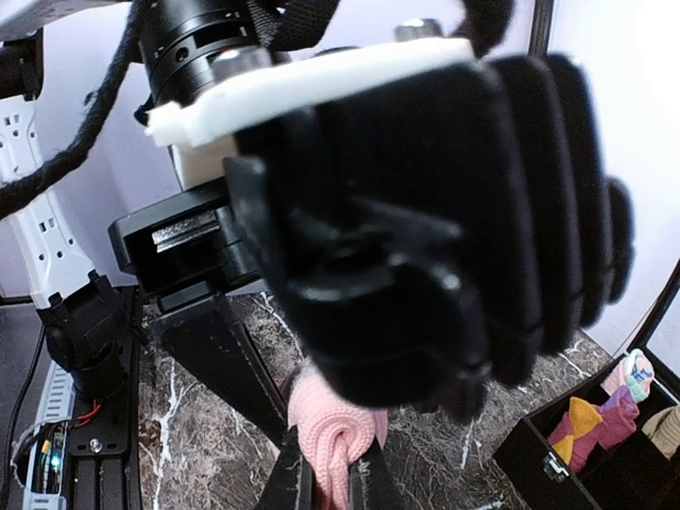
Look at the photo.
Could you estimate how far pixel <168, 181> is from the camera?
0.493 m.
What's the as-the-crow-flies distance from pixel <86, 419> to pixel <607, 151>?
0.855 m.
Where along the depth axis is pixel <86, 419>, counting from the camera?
0.310 m.
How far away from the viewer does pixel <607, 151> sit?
0.492 m.
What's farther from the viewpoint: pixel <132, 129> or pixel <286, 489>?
Pixel <132, 129>.
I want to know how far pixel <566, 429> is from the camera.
0.287 m.
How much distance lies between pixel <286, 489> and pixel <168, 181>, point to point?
0.511 m.
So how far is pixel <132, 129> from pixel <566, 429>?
0.644 m.
